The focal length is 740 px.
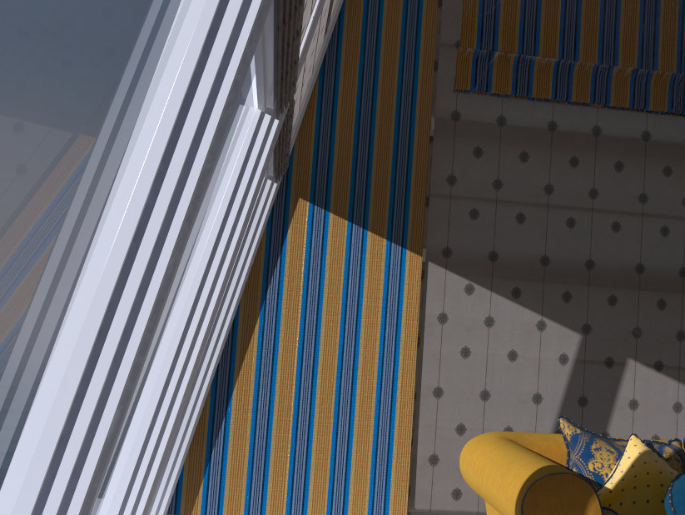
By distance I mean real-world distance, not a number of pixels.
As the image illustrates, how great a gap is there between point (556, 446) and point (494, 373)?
1.34 metres

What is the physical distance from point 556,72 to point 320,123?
1.60 m

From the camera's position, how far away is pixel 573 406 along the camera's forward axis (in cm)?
477

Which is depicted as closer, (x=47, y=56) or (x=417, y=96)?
(x=417, y=96)

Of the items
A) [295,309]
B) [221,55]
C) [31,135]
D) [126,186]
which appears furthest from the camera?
[31,135]

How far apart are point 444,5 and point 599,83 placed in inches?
45.5

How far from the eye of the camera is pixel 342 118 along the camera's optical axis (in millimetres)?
4762

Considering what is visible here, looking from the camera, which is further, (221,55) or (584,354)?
(584,354)

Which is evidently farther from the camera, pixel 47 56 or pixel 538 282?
pixel 47 56

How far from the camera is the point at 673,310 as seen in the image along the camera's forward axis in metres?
4.89

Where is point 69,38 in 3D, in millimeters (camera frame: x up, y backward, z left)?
(6513, -22478, 8150)

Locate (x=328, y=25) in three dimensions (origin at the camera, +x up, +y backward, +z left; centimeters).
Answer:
(146, -471, 9)

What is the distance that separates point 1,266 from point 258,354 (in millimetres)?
18725

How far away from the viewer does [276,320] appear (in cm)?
461

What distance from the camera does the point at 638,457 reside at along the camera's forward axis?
9.93 feet

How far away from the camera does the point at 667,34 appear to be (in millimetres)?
4899

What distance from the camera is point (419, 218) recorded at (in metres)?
4.75

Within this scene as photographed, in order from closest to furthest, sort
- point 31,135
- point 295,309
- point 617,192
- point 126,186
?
point 295,309 < point 617,192 < point 126,186 < point 31,135

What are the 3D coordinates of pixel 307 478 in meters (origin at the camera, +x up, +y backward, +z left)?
(-1.37, -4.53, 0.22)

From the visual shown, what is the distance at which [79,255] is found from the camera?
69.3 ft

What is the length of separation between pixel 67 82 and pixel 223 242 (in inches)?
836

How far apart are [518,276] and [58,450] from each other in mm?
3725

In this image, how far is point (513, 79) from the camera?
191 inches
